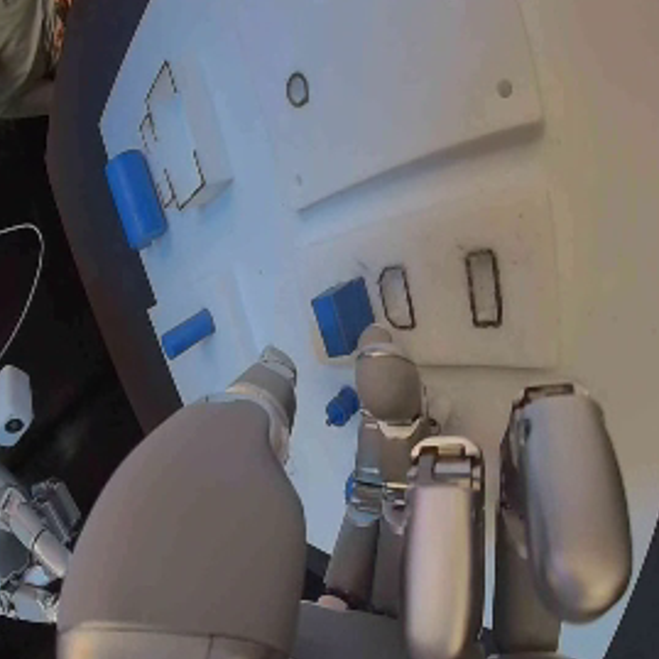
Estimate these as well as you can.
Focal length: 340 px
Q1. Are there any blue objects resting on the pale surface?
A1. Yes, several blue objects rest on the pale surface.

Q2. In this picture, how far from the camera is pixel 307,104? Give it in cm. Return JSON.
A2. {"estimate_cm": 13.5}

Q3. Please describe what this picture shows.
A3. The picture shows grey robotic fingers above a pale work surface that holds several blue pieces and white panels marked with dark outlines.

